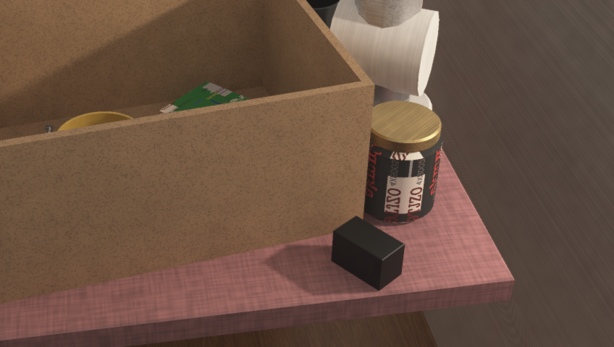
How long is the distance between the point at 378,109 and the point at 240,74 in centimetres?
26.0

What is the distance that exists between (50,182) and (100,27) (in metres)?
0.307

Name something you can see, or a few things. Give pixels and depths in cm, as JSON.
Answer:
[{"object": "jar", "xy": [402, 161], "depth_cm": 97.4}]

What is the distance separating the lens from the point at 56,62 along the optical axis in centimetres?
111.5

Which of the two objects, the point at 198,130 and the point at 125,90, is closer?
the point at 198,130

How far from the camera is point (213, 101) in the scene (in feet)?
3.744

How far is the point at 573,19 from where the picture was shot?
55.58 inches

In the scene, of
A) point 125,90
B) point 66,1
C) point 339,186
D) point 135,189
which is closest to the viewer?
point 135,189

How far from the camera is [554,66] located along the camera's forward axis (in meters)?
1.486

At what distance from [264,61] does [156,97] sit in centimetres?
13.8

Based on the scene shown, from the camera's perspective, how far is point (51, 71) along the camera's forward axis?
1119 millimetres

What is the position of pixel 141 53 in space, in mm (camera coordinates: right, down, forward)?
(-191, -139, 1146)

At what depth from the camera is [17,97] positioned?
3.681ft

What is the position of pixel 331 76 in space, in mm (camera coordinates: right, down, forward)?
(25, -97, 996)

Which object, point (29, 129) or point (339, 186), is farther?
point (29, 129)

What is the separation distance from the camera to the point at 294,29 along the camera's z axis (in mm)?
1080

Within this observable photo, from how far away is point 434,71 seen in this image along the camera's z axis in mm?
2038

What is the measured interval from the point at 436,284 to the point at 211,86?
0.381 meters
